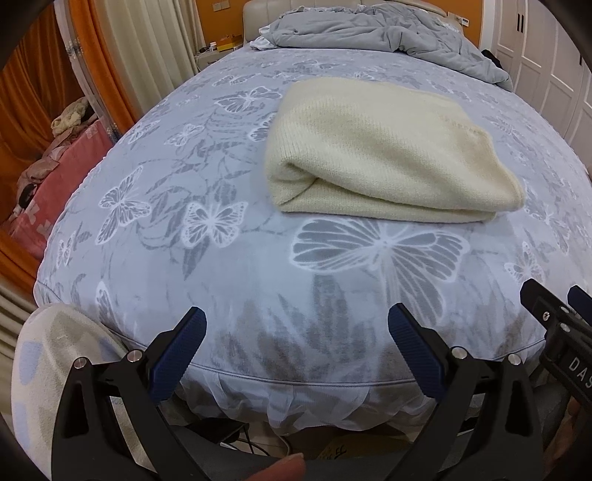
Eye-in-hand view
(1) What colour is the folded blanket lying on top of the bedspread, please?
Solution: The folded blanket is cream.
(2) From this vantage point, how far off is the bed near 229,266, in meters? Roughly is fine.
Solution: Around 0.15 meters
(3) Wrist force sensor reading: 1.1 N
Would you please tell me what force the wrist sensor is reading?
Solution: The wrist force sensor is reading 1.1 N.
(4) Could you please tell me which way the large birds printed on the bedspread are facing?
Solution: The large printed shapes on the bedspread are actually butterflies, not birds.
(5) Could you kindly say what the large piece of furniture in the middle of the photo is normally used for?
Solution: It is a bed, which is normally used for sleeping or resting.
